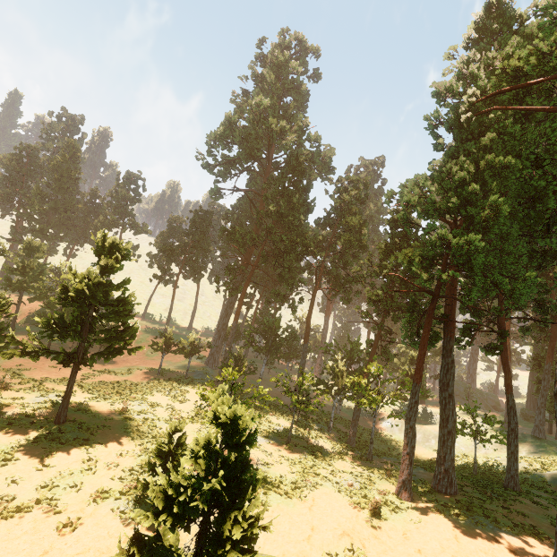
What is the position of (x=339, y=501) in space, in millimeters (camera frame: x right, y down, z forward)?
(3057, 11107, 14245)

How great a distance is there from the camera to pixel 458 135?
60.1ft

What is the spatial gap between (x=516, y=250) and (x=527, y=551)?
13.8 meters

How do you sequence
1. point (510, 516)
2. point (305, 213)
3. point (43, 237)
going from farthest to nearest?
point (43, 237) > point (305, 213) > point (510, 516)

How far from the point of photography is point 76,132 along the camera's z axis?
70.8m

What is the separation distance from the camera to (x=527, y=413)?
40467 mm

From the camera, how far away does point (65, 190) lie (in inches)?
2338

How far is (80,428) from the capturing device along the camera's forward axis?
1649 centimetres

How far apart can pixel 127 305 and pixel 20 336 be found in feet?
107

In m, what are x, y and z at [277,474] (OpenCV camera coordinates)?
(-0.07, 11.06, 16.23)

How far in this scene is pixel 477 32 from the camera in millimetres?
23068

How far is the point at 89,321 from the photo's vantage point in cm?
1703

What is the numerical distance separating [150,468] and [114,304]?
1020 centimetres

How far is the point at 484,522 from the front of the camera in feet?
45.4

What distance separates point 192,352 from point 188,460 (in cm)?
2746

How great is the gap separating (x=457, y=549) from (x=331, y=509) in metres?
5.17

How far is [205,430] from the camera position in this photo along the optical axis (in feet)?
66.8

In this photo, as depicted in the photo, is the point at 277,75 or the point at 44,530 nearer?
the point at 44,530

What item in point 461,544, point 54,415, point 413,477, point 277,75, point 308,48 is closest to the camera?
point 461,544

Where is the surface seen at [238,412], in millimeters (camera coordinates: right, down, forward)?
(-858, 2887, 6195)

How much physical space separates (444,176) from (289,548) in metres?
20.6

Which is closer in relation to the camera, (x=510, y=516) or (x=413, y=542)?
(x=413, y=542)

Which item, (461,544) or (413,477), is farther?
(413,477)
